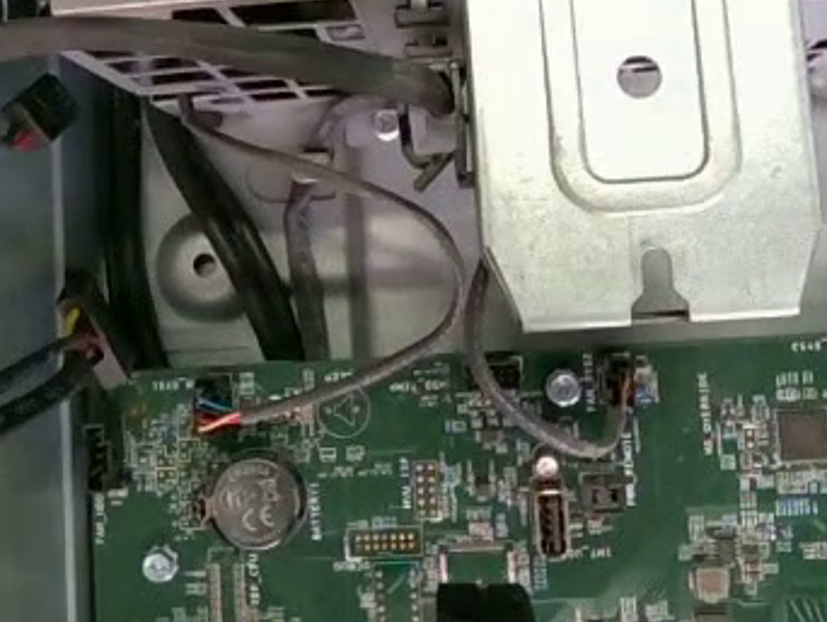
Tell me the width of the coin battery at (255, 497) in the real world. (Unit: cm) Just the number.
2.3
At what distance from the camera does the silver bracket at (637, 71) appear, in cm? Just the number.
13.9
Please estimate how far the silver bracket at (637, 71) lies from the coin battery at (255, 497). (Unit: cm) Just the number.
12.9
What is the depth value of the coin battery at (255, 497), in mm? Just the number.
212
